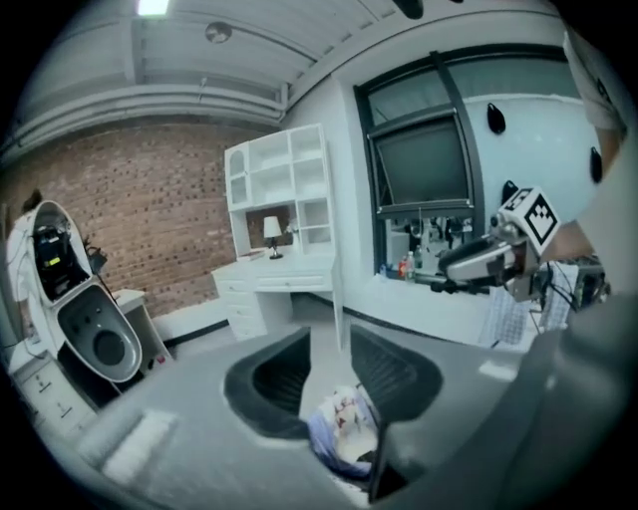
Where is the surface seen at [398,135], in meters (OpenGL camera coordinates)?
(0.702, 1.100, -1.164)

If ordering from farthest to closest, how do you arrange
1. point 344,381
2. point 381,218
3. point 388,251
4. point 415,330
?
point 388,251 > point 381,218 > point 415,330 > point 344,381

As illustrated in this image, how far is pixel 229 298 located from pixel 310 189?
1.19m

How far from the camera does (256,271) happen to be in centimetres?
101.0

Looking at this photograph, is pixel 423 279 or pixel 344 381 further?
pixel 423 279

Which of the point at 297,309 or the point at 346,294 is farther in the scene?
the point at 297,309

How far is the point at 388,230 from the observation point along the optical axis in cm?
160.6

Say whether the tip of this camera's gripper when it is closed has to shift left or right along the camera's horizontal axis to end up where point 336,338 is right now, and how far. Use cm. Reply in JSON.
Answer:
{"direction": "right", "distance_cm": 9.4}

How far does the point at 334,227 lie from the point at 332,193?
321 mm

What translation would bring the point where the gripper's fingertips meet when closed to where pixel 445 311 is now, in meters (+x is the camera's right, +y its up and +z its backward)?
(0.861, -0.392, -0.772)

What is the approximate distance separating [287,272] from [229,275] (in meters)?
0.50

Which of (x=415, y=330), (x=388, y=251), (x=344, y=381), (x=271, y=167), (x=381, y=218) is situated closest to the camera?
(x=344, y=381)

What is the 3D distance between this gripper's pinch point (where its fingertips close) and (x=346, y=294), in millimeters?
1532

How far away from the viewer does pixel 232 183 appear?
1.27 m

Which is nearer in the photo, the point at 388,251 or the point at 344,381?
the point at 344,381

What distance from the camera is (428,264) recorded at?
4.526 feet

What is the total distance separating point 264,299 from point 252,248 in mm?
728

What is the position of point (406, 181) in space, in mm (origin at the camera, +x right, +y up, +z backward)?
(807, 681, -1326)

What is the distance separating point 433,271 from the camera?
4.381ft

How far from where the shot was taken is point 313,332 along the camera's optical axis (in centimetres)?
135.9

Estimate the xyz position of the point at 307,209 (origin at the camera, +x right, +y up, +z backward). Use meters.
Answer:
(-0.173, 0.401, -1.462)

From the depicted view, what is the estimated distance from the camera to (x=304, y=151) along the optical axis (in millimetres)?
1318

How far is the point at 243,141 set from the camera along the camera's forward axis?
59.63 inches

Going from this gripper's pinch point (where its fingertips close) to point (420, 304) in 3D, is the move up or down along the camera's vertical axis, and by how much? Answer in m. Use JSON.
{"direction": "down", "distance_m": 0.370}

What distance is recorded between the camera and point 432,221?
1.25 m

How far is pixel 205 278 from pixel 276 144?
1574 mm

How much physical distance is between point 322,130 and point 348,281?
4.626 feet
